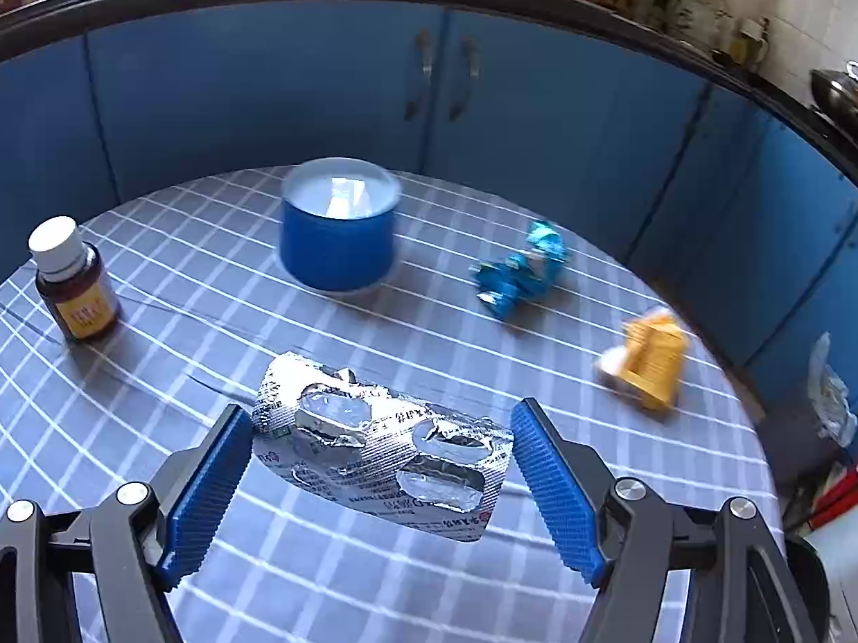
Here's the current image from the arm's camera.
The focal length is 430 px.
Q: Quick check: how far is the brown medicine bottle at (73, 289) from the crumpled blue wrapper at (520, 271)? Reply in plain English.
A: The segment joining the brown medicine bottle at (73, 289) and the crumpled blue wrapper at (520, 271) has a length of 26.2cm.
Q: Planning a pinch grasp: is the blue round tub at (338, 233) narrower than the 17cm finger gap?
A: yes
Q: how far between the yellow wrapper at (652, 362) and the blue round tub at (338, 233)
Reply in plain English.
A: A straight line from the yellow wrapper at (652, 362) to the blue round tub at (338, 233) would be 20.2cm long.
Q: Please identify which of the brown medicine bottle at (73, 289) and the silver foil blister pack at (382, 448) is nearest the camera. Reply in plain English.
A: Between the brown medicine bottle at (73, 289) and the silver foil blister pack at (382, 448), the one that comes first in depth is the silver foil blister pack.
Q: Estimate the camera's range to the crumpled blue wrapper at (520, 271). Reply in plain English.
A: From the lens, the crumpled blue wrapper at (520, 271) is about 25.7cm away.
